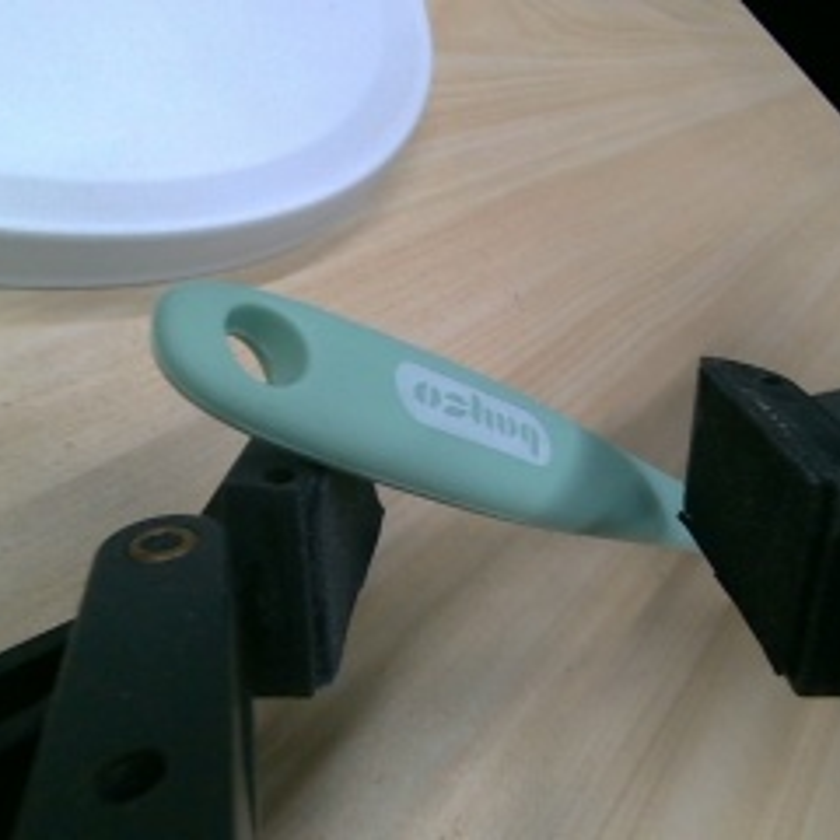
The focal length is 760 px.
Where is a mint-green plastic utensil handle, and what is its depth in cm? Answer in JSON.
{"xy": [407, 418], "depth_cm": 8.3}
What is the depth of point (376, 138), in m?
0.163
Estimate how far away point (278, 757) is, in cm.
10.3
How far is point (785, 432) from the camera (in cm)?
8.6
